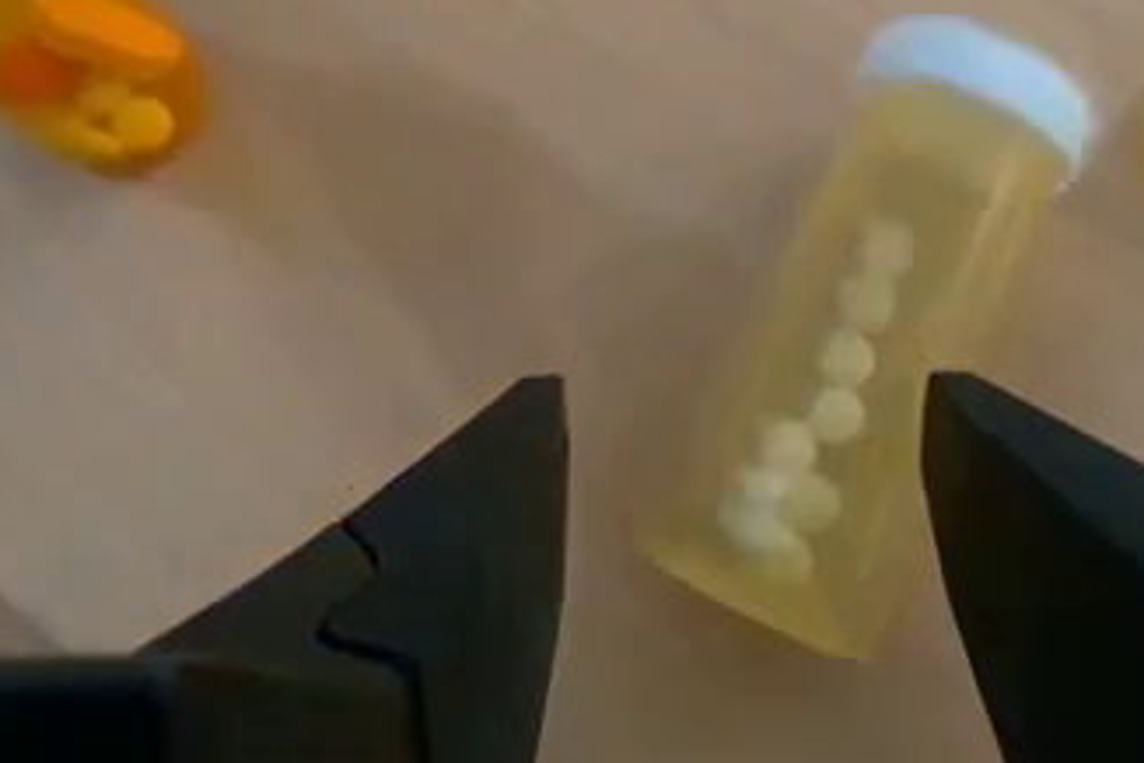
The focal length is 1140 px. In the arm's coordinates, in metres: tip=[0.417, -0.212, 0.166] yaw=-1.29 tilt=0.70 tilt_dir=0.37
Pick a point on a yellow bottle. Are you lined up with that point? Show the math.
Yellow bottle: at (862, 348)
Where the gripper would land if it went straight down: (760, 439)
Error right in the image ≈ 0.011 m
Error up in the image ≈ 0.009 m
Image right, in the arm's axes = (cos(yaw), sin(yaw)) = (cos(-1.29), sin(-1.29)) = (0.277, -0.961)
Image up, in the arm's axes = (-sin(yaw), cos(yaw)) = (0.961, 0.277)
Move = error right × image right + error up × image up = 0.011 × (0.277, -0.961) + 0.009 × (0.961, 0.277) = (0.012, -0.008) m
Goal = tip + move = (0.417, -0.212) + (0.012, -0.008) = (0.429, -0.220) m
Distance to move = √(0.012² + (-0.008)²) = 0.014 m
Lined up (within 0.02 m)? 0.014 < 0.02, so yes
